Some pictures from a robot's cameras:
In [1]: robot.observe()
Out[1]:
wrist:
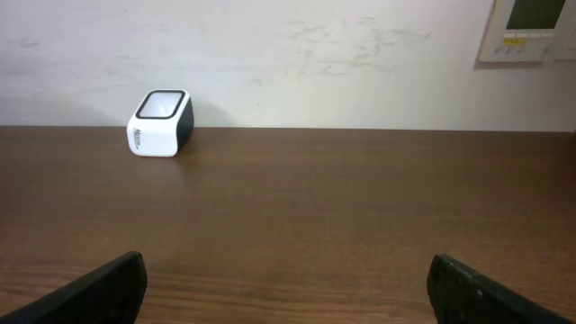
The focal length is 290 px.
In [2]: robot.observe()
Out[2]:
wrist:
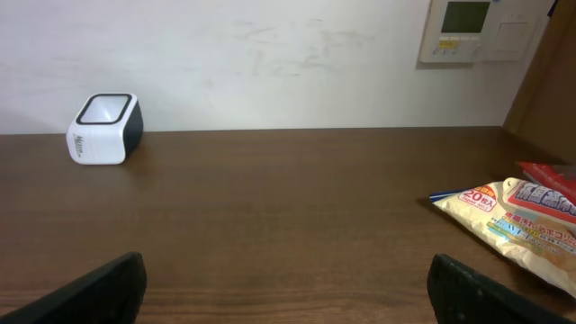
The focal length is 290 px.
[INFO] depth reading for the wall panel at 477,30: 56.3 cm
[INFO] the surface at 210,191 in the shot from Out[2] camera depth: 42.8 cm
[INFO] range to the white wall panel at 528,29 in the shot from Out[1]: 51.9 cm
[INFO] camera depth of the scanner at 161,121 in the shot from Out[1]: 50.3 cm
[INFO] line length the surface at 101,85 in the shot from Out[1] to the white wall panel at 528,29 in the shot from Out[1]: 83.5 cm
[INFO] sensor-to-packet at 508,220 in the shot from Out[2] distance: 33.1 cm
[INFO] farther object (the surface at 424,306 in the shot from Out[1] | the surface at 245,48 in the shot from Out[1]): The surface at 245,48 in the shot from Out[1]
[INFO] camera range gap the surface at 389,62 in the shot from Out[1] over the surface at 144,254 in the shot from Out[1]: 24.1 cm
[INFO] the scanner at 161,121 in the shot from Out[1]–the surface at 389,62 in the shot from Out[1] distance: 43.7 cm
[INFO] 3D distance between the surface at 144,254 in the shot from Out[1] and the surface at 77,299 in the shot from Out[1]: 28.9 cm
